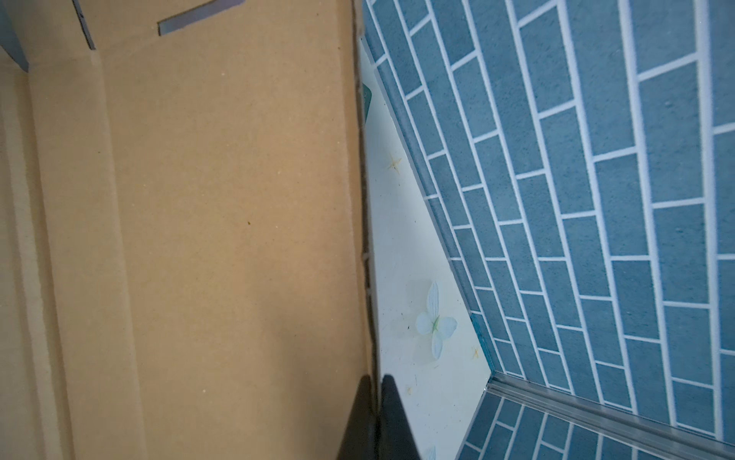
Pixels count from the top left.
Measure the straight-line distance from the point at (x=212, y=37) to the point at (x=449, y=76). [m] 0.31 meters
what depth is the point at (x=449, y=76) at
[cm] 35 centimeters
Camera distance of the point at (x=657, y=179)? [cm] 27 centimeters
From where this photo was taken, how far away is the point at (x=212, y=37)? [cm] 13 centimeters
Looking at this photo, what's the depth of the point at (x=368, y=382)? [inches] 3 inches
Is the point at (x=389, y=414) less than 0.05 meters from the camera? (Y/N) N
